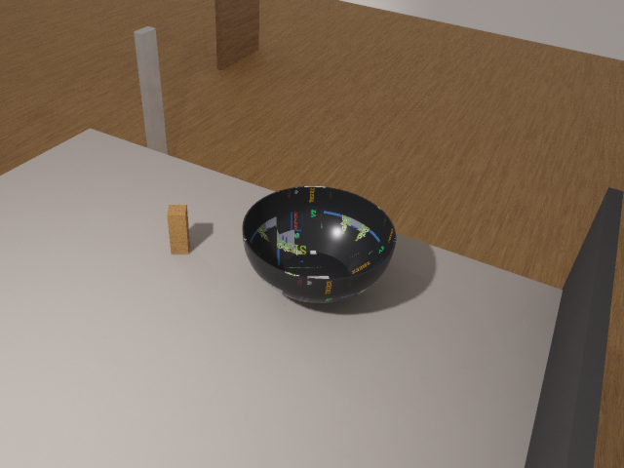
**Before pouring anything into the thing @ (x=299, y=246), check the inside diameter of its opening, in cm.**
22cm

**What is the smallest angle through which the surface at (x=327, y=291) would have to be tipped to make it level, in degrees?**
79 degrees

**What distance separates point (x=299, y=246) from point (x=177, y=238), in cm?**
19cm

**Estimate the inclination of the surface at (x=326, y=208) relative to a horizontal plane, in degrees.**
70 degrees

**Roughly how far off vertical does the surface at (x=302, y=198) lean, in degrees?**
9 degrees

